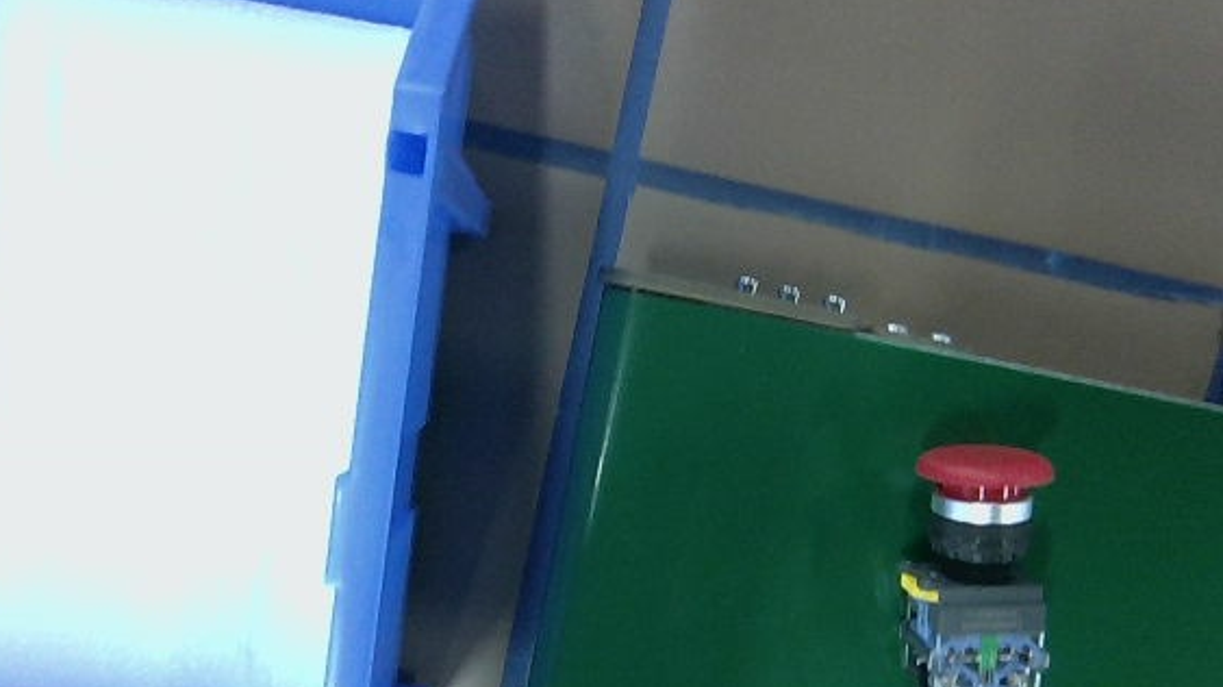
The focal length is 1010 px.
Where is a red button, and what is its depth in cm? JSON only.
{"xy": [969, 472], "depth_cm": 30.7}
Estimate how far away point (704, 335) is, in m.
0.311
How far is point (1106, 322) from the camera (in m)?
0.386
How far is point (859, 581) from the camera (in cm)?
32.5
